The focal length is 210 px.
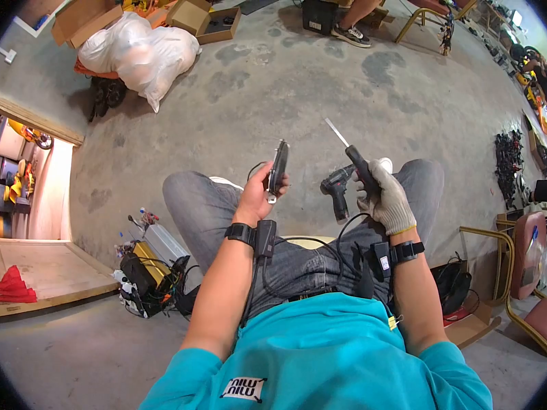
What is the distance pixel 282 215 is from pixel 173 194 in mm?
497

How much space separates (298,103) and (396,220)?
70.5 cm

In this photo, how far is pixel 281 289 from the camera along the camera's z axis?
35.3cm

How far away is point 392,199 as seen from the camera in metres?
0.35

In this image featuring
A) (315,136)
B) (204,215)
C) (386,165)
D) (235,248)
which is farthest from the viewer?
(315,136)

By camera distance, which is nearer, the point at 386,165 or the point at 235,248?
the point at 235,248

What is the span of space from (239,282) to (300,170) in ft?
1.99

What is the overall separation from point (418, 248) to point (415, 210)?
0.296 feet

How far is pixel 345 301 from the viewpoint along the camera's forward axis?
0.28 meters

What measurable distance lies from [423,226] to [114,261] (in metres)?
1.33

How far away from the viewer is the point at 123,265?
671mm

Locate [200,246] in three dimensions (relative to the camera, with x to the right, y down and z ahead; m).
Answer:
(-0.145, 0.082, 0.396)

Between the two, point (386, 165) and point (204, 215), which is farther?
point (386, 165)

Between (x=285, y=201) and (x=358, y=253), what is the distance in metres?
0.48

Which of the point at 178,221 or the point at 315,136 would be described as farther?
the point at 315,136

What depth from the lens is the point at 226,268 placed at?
0.33 m

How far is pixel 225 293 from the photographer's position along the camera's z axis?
30.3cm

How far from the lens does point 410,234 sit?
0.33 m

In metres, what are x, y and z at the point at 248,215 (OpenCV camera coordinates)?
(-0.048, 0.021, 0.405)

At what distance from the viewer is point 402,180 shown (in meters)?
0.42

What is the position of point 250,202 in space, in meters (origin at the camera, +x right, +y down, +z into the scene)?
(-0.045, -0.005, 0.407)

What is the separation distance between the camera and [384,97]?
0.78 metres

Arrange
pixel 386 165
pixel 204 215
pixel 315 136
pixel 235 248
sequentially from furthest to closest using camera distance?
pixel 315 136
pixel 386 165
pixel 204 215
pixel 235 248
